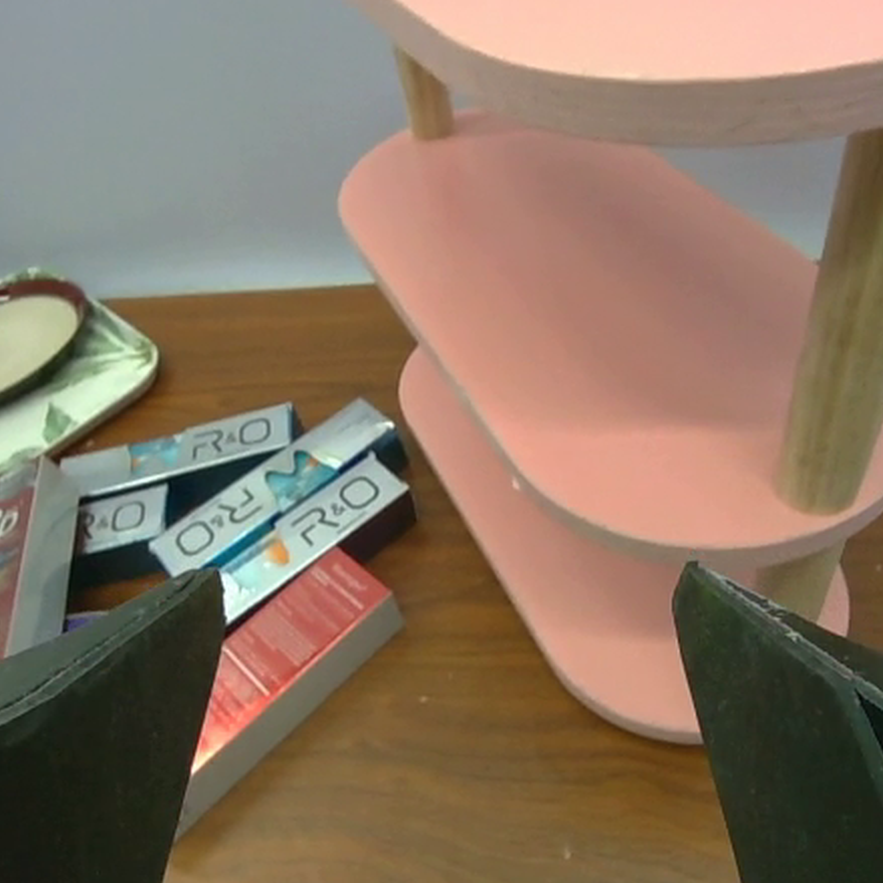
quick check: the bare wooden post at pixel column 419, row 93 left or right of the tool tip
Looks like left.
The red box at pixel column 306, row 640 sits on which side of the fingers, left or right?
Looks like left.
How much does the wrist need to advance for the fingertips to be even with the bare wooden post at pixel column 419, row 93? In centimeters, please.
42.6 centimeters along the approach axis.
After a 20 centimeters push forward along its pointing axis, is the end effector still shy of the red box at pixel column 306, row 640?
no
